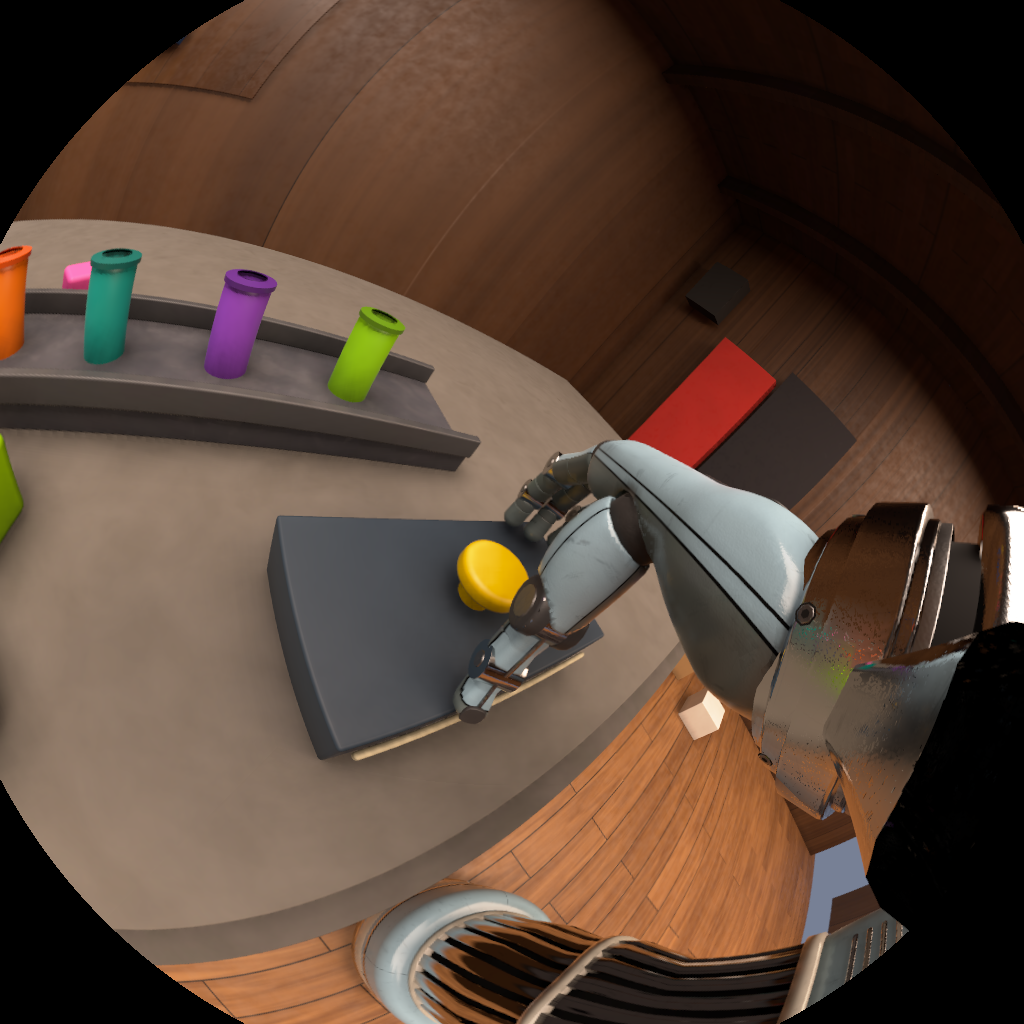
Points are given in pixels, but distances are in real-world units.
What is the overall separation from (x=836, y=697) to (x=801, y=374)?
315.8cm

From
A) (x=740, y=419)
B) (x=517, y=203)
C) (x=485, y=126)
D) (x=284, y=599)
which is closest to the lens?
(x=284, y=599)

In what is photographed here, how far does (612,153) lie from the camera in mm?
1307

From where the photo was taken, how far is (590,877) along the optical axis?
0.712 meters

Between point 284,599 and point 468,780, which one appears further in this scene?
point 468,780

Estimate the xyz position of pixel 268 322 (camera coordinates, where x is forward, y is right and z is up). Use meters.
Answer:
(0.241, -0.233, 0.181)

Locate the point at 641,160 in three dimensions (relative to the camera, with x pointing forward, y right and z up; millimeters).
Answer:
(1380, 884, 2399)

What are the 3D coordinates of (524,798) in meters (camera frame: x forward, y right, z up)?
(0.205, 0.010, -0.221)

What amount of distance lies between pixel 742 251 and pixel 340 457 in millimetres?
3815

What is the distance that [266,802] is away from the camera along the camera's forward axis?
0.086 m

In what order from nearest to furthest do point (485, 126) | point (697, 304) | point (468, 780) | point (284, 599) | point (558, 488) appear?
point (284, 599) → point (468, 780) → point (558, 488) → point (485, 126) → point (697, 304)

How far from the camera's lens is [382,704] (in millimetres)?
116

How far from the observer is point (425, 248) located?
1527mm

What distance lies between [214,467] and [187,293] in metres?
0.337

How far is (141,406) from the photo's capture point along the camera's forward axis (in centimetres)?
12.2

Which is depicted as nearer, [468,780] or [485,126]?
[468,780]

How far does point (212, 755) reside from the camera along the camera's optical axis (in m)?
0.084

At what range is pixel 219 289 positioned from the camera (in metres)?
0.291

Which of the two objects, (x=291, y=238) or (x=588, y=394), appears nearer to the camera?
(x=291, y=238)

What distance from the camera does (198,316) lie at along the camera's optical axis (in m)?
0.189

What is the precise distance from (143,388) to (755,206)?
11.664ft

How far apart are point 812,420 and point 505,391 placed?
243.9 centimetres

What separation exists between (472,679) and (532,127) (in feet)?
7.798
